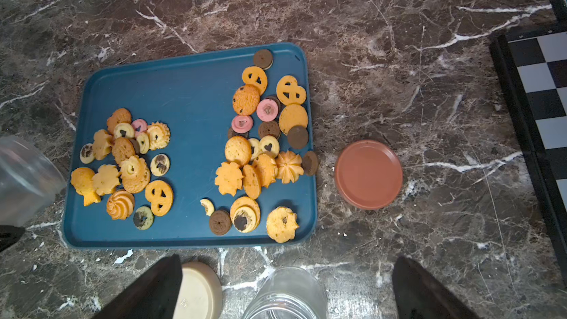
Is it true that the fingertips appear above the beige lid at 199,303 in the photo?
Yes.
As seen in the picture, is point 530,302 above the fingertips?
No.
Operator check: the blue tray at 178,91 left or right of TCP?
Left.
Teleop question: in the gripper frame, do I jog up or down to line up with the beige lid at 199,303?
Down.
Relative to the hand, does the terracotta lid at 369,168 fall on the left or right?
Right.
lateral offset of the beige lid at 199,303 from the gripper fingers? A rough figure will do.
Left: 4 inches.
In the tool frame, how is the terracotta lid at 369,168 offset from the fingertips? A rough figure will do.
Right: 4 inches, down: 3 inches, forward: 7 inches.
